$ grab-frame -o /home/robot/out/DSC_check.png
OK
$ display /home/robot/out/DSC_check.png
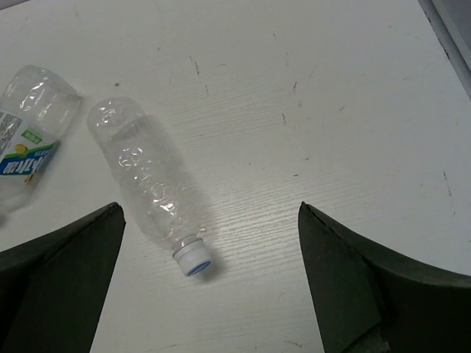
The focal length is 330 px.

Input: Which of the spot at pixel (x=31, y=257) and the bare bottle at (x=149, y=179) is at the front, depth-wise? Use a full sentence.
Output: In this photo, of the spot at pixel (x=31, y=257) and the bare bottle at (x=149, y=179), the one closer to the camera is the spot at pixel (x=31, y=257).
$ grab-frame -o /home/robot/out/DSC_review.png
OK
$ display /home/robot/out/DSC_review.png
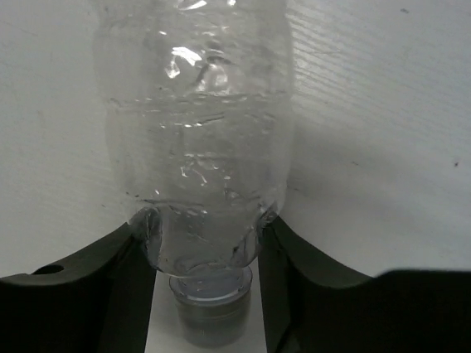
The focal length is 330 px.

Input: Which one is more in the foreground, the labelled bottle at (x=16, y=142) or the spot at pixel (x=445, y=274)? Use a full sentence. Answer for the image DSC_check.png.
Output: Out of the labelled bottle at (x=16, y=142) and the spot at pixel (x=445, y=274), closest to the camera is the spot at pixel (x=445, y=274).
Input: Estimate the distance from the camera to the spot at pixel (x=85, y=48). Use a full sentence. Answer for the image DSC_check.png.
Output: The spot at pixel (x=85, y=48) lies at roughly 0.460 m from the camera.
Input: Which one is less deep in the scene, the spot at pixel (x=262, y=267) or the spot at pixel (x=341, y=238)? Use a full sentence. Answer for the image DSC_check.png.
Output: Out of the spot at pixel (x=262, y=267) and the spot at pixel (x=341, y=238), closest to the camera is the spot at pixel (x=341, y=238).
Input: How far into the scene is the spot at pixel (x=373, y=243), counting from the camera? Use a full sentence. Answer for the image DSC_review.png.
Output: In camera coordinates, the spot at pixel (x=373, y=243) has a depth of 0.155 m.
